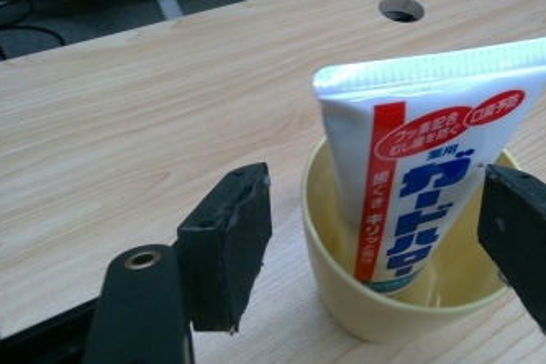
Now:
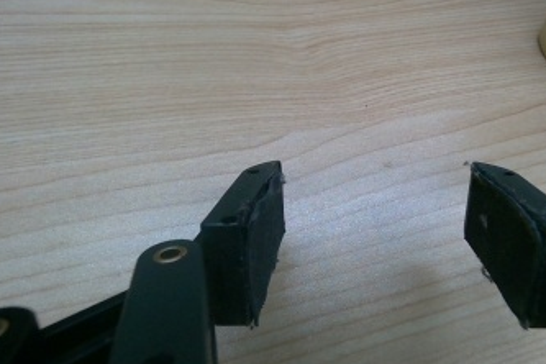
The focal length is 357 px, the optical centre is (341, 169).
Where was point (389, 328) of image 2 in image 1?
out of view
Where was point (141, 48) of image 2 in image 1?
out of view
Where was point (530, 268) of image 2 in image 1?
on the gripper
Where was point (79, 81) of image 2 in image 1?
out of view
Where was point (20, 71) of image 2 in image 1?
out of view
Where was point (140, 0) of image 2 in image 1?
out of view
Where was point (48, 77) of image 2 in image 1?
out of view
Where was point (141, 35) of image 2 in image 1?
out of view
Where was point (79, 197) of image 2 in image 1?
out of view
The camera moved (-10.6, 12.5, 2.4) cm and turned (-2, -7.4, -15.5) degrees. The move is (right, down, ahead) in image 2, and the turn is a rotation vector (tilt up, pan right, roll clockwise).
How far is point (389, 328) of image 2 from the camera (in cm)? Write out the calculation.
Same point in image 1: out of view, so can't triangulate
Estimated depth ≈ 10.6 cm
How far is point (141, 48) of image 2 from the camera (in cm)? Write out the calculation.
Same point in image 1: out of view, so can't triangulate
Estimated depth ≈ 15.4 cm
